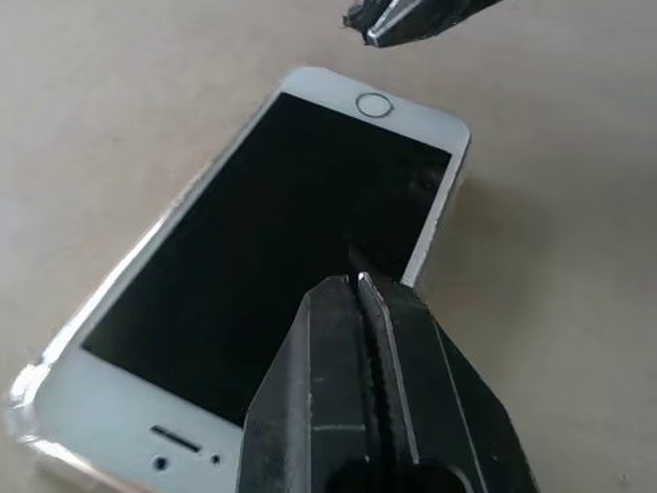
**how far the spot at pixel x=146, y=359 from the spot at pixel x=390, y=452
1. 6.0 centimeters
2. 10.1 centimeters
3. 2.1 centimeters
4. 3.5 centimeters**
1

**How far away from the viewer does the spot at pixel x=390, y=452 sit?
1. 1.3 centimeters
2. 12.1 centimeters
3. 5.8 centimeters
4. 2.7 centimeters**
3

**Which is further off, the spot at pixel x=636, y=110 or the spot at pixel x=98, y=81?
1. the spot at pixel x=98, y=81
2. the spot at pixel x=636, y=110**
2

**Could you estimate how far the spot at pixel x=201, y=212 is from the camera?
1. 2.9 centimeters
2. 4.7 centimeters
3. 12.3 centimeters
4. 7.6 centimeters**
3

**How far does the camera sit from the spot at pixel x=165, y=359?
1. 10.1 centimeters
2. 21.0 centimeters
3. 43.6 centimeters
4. 4.8 centimeters**
1

**Distance of the spot at pixel x=307, y=296 from the lens?
1. 9.0 centimeters
2. 2.3 centimeters
3. 4.5 centimeters**
1

**What is the true 3D distance from the spot at pixel x=98, y=81 to the spot at pixel x=307, y=296?
1. 2.6 centimeters
2. 5.4 centimeters
3. 11.4 centimeters
4. 1.2 centimeters**
3

**Give the depth of the spot at pixel x=146, y=359 relative to the camera.
1. 5.2 centimeters
2. 19.5 centimeters
3. 37.9 centimeters
4. 10.0 centimeters**
4

